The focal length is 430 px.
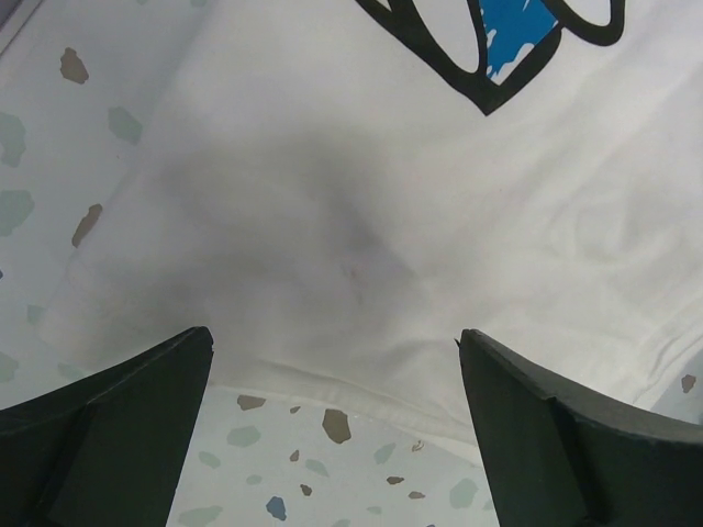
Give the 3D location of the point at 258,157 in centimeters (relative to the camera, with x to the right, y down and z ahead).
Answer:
(-3.7, -4.0, 15.6)

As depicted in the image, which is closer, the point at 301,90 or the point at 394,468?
the point at 301,90

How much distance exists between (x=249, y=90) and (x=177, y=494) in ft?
0.612

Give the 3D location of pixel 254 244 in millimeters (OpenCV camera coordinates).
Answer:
(-41, -9, 168)

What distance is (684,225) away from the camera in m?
0.194

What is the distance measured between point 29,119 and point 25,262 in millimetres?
54

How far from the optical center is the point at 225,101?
154 millimetres

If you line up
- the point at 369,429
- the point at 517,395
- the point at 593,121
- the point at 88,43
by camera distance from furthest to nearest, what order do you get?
the point at 369,429 > the point at 593,121 > the point at 88,43 > the point at 517,395

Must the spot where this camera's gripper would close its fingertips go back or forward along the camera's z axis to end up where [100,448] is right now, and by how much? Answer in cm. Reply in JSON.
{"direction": "back", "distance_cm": 6.5}

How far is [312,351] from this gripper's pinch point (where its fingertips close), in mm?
46

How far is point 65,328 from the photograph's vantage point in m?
0.174

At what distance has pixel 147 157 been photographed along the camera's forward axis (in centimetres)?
15.8

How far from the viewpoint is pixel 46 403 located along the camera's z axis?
0.082 metres

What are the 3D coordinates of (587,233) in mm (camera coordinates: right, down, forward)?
(101, -15, 189)

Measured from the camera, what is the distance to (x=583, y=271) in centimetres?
19.4

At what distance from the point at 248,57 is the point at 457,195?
0.092 metres

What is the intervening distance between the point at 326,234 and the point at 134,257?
0.253 ft

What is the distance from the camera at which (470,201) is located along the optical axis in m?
0.173

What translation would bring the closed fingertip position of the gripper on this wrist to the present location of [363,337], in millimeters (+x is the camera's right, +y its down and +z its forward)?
(10, 7, 44)

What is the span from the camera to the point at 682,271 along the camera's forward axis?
20.2cm

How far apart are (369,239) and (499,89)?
76mm

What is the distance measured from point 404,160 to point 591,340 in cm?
13.1

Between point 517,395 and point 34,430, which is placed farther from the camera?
point 517,395

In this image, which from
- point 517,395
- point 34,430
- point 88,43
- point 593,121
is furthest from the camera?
point 593,121

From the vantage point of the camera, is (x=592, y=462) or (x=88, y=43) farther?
(x=88, y=43)

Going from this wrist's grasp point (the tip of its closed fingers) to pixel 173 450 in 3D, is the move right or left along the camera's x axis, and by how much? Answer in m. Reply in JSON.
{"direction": "left", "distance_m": 0.043}

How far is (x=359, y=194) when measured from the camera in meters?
0.164
